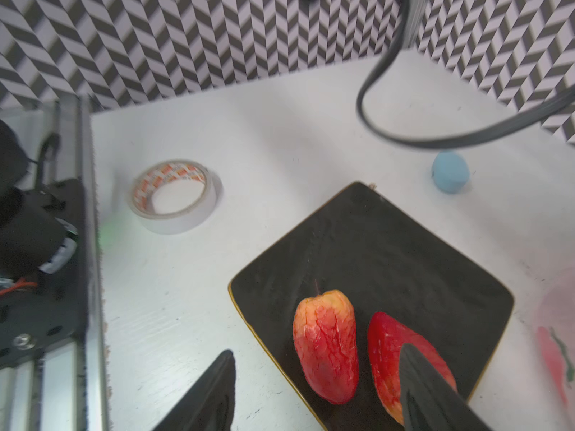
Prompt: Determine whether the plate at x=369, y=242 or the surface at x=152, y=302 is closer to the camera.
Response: surface at x=152, y=302

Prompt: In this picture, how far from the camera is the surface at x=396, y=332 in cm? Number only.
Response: 18.1

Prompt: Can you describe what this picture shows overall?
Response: Two red and yellow fruit-like objects sit on a dark square board, with a roll of tape and a small blue object nearby. Black gripper fingers reach in from the bottom edge, and a dark cable hangs across the upper right. Dark equipment and a metal rail are on the left, and a grey and white geometric pattern covers the background.

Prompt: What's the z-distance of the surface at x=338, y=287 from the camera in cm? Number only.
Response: 24.1

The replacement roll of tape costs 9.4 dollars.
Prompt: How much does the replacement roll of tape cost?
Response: It costs 9.4 dollars.

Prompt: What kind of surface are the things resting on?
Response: They are on a plain white tabletop.

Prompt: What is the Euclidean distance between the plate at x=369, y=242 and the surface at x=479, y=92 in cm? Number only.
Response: 47.4

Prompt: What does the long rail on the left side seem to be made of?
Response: It seems to be made of metal.

